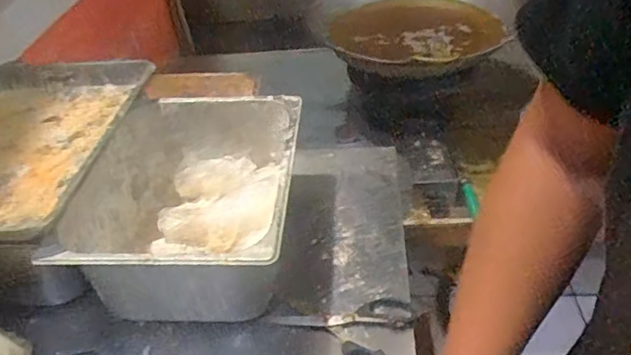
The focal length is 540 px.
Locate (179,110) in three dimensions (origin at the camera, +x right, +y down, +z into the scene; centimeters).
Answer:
(-19.9, -9.7, 78.3)

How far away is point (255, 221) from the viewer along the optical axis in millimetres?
739

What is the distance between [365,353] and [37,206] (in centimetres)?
41.9

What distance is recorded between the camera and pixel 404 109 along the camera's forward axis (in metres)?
1.227

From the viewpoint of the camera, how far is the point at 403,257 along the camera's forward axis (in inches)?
28.55

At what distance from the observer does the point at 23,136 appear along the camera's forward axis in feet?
2.504

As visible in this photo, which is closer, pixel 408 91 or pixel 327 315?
pixel 327 315

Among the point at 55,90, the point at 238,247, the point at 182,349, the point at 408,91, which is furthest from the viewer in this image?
the point at 408,91

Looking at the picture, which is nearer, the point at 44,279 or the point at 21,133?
the point at 44,279

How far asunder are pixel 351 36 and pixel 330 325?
723 mm

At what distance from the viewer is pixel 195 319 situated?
66.2 cm

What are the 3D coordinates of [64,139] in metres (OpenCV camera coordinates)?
(-0.351, -0.053, 0.749)

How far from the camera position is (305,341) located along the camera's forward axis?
2.048 feet

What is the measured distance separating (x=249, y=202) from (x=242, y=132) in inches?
5.21

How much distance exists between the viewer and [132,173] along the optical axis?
80.5cm

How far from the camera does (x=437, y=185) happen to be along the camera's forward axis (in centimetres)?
106.0

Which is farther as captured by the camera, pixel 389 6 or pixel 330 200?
pixel 389 6

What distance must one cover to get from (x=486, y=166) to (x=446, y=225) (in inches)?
8.61

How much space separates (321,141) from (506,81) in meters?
0.445

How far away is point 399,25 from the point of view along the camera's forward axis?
1.276m

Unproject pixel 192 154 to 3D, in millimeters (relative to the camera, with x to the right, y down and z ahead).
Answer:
(-191, -35, 831)

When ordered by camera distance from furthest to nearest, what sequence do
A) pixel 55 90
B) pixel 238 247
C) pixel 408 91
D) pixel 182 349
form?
pixel 408 91 > pixel 55 90 > pixel 238 247 > pixel 182 349

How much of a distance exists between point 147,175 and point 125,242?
158mm
